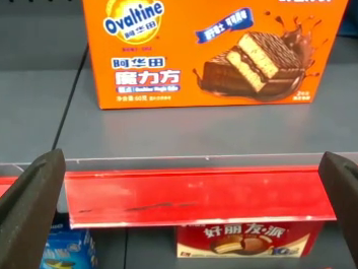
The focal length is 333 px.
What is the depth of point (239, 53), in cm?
23.0
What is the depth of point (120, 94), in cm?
24.9
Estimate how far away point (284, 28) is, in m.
0.220
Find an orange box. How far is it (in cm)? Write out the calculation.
Location: (208, 45)
Edge pixels: (89, 49), (331, 49)
Span in pixels = 331 − 89 = 242 px
Actual span ≈ 16.8 cm
Depth = focal length × actual span ÷ span in pixels = 333 × 16.8 ÷ 242 = 23.1 cm
